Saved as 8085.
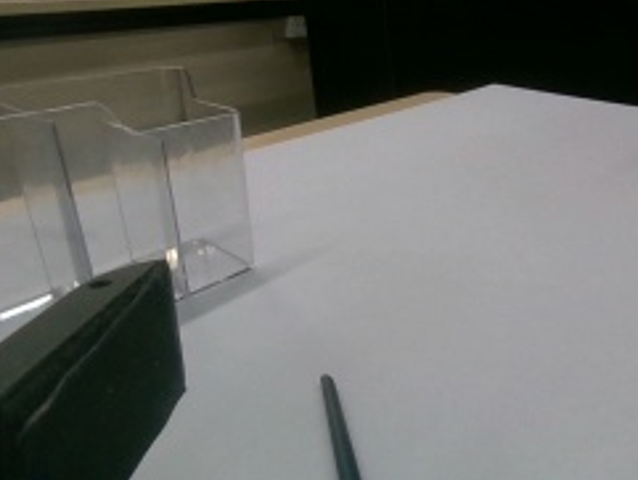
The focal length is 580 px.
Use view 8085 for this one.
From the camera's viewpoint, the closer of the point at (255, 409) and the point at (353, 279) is the point at (255, 409).
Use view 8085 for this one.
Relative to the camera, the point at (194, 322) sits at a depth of 27.9 centimeters.
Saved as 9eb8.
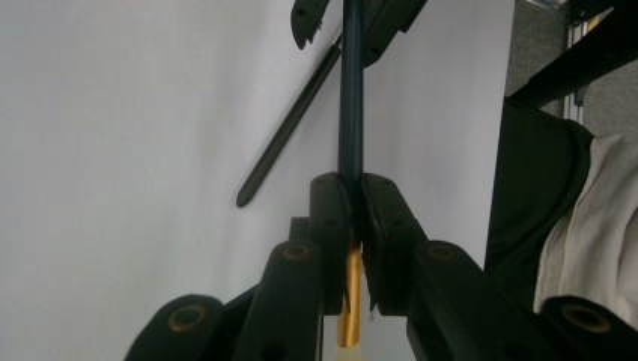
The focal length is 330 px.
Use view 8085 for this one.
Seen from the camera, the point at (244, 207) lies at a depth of 30.5 centimeters.
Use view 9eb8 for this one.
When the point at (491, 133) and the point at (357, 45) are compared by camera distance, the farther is the point at (491, 133).
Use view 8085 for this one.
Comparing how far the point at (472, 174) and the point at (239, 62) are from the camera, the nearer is the point at (472, 174).
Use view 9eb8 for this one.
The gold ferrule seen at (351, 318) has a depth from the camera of 9.7 centimeters.
